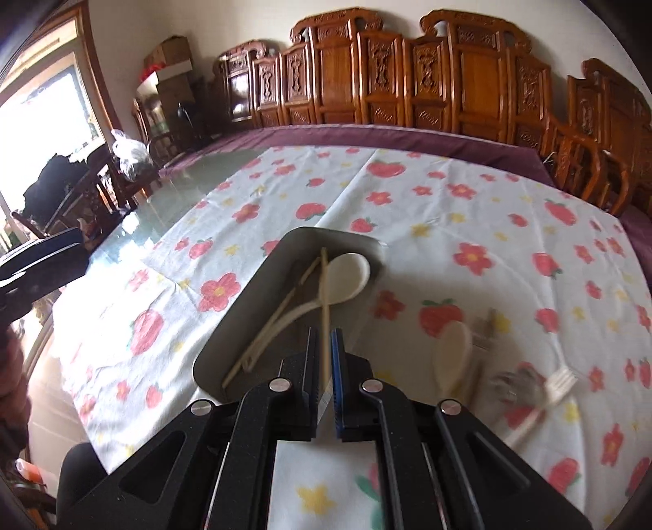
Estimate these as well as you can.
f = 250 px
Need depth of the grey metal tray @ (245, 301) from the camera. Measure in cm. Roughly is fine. The camera's distance to the grey metal tray @ (245, 301) comes out to 24 cm.
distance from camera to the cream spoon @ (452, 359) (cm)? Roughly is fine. The cream spoon @ (452, 359) appears at a camera distance of 21 cm.
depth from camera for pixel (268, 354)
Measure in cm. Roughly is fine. The depth at pixel (268, 354) is 25 cm.
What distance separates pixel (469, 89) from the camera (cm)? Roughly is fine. From the viewpoint of this photo, pixel (469, 89) is 73 cm away.
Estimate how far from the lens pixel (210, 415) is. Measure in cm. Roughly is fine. In this image, the depth of pixel (210, 415) is roughly 6 cm.
